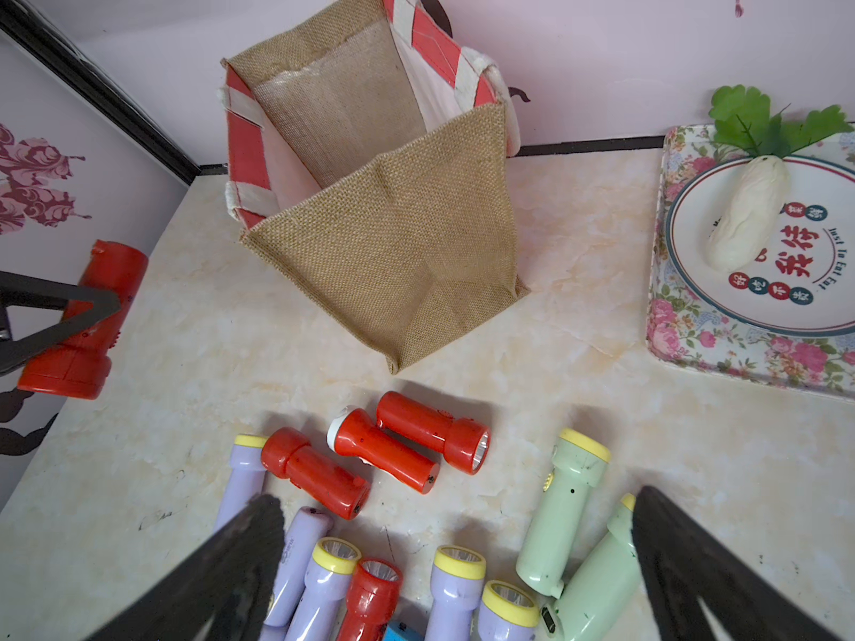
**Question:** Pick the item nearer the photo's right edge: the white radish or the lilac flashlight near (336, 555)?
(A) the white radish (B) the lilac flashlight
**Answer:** (A)

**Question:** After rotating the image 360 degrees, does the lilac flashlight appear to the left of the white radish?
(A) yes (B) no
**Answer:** (A)

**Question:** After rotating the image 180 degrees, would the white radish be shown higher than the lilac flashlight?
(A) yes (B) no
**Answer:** (B)

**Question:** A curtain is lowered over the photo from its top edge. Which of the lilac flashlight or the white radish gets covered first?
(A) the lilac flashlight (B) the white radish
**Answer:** (B)

